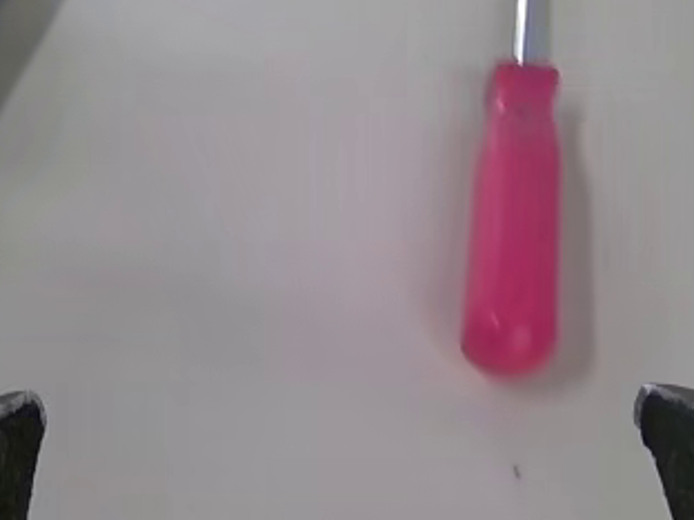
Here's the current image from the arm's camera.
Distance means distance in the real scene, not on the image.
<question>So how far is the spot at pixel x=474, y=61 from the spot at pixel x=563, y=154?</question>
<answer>Roughly 3.8 cm.</answer>
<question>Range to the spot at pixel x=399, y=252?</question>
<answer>Roughly 21.2 cm.</answer>
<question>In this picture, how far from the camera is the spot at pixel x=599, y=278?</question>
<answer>Roughly 20.9 cm.</answer>
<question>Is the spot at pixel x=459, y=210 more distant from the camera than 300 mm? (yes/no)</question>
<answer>No.</answer>
